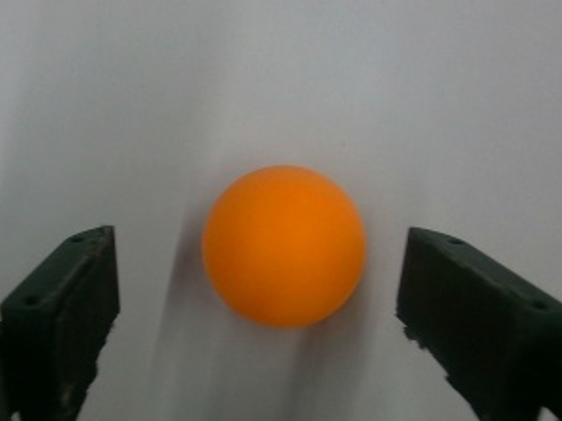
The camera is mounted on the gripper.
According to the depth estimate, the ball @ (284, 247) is 9.2 centimetres from the camera.
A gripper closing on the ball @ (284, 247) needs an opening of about 4.0 centimetres.
